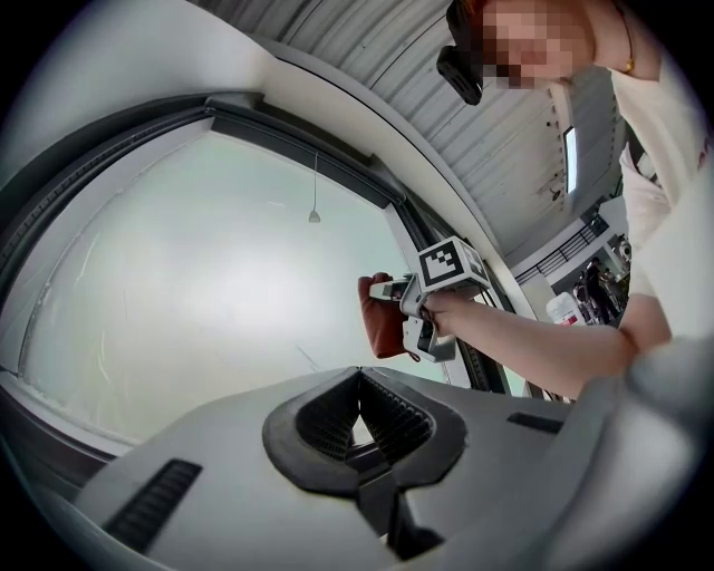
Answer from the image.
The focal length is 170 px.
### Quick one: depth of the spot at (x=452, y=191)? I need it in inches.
roughly 60.0 inches

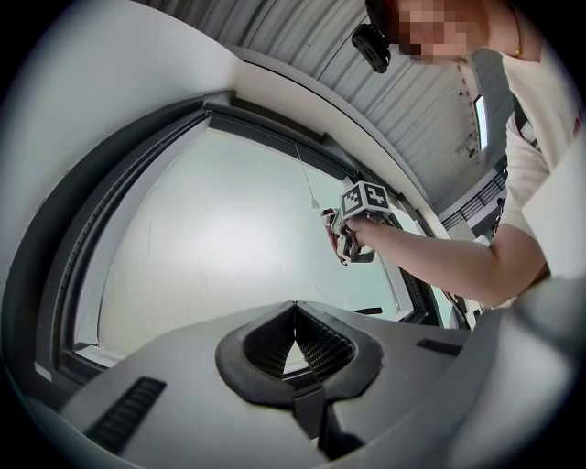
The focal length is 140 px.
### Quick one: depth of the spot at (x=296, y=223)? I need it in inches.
roughly 15.1 inches

